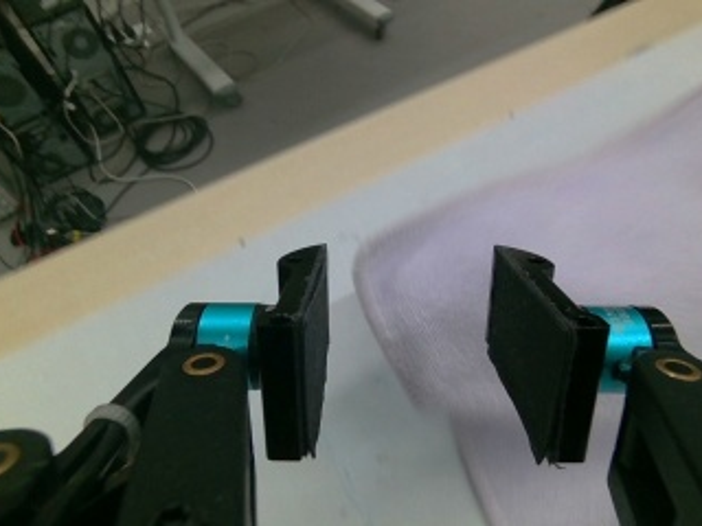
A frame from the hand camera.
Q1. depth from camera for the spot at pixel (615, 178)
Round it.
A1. 28cm

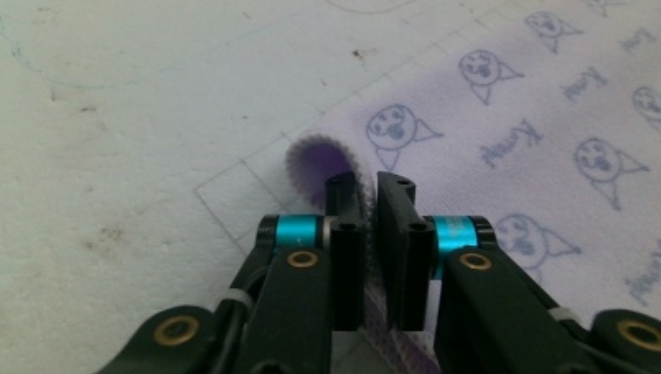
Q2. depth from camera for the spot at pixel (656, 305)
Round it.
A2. 11cm

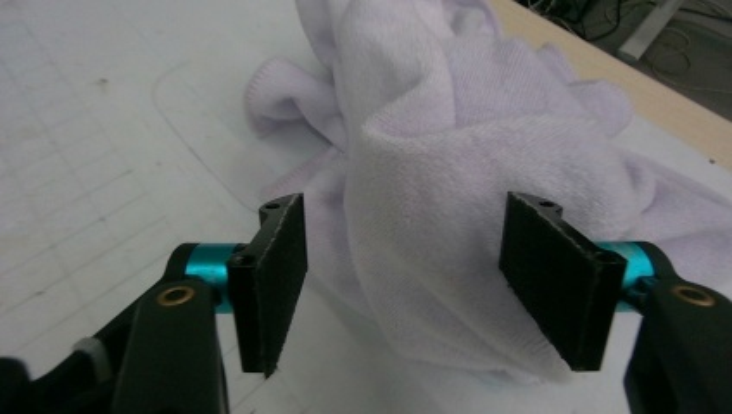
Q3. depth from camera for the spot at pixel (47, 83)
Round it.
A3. 24cm

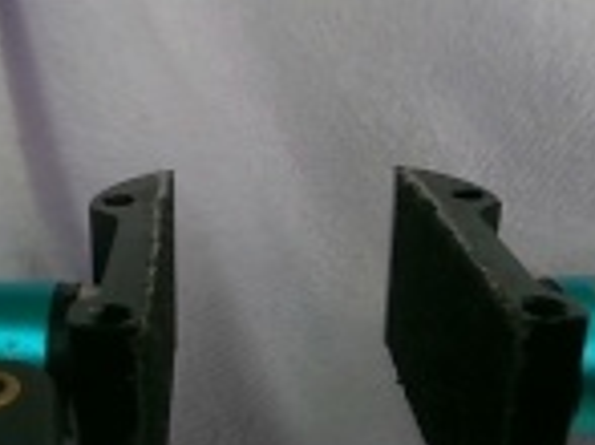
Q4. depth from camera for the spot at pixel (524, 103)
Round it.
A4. 15cm

